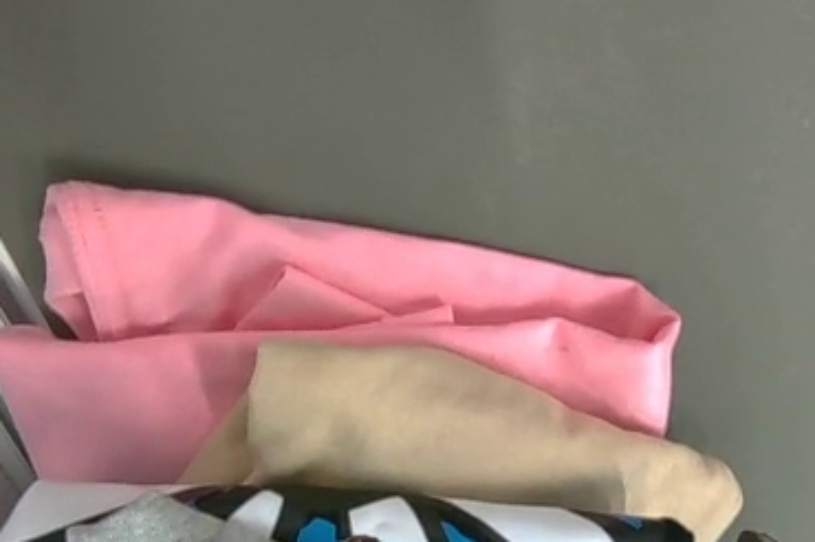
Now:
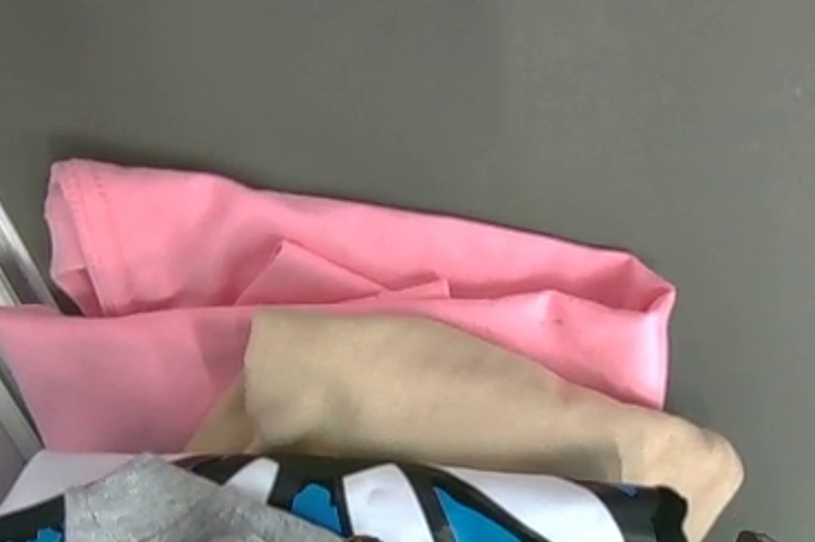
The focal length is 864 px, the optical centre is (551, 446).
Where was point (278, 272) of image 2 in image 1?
[281, 297]
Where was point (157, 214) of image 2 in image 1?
[157, 238]
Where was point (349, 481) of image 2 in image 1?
[355, 514]
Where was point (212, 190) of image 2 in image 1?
[214, 214]
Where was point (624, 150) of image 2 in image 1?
[632, 178]
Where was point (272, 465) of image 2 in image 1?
[276, 499]
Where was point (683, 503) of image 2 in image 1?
[690, 537]
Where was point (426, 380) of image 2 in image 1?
[433, 411]
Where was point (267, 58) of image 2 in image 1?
[273, 80]
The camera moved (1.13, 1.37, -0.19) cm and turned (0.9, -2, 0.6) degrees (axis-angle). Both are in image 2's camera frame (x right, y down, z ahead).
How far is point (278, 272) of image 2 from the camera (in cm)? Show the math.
Same point in image 1: (281, 297)
Lens distortion: small
With the camera's turn undone = (281, 297) rotated by (-0.9, 2, -0.6) degrees = (313, 315)
Parallax in y = 315 - 272 = 43 px
Pixels from centre = 315 - 446 = -131 px
Depth = (focal length * move down - pixels from centre * move ahead) / parallax = (864 * 1.37 - (-131) * (-0.19)) / 43 = (1183.68 - 24.89) / 43 = 1158.79 / 43 = 26.9 cm
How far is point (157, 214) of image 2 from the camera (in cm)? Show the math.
Same point in image 1: (157, 238)
Lens distortion: small
With the camera's turn undone = (157, 238) rotated by (-0.9, 2, -0.6) degrees = (192, 259)
Parallax in y = 259 - 214 = 45 px
Pixels from centre = 259 - 446 = -187 px
Depth = (focal length * move down - pixels from centre * move ahead) / parallax = (864 * 1.37 - (-187) * (-0.19)) / 45 = (1183.68 - 35.53) / 45 = 1148.15 / 45 = 25.5 cm
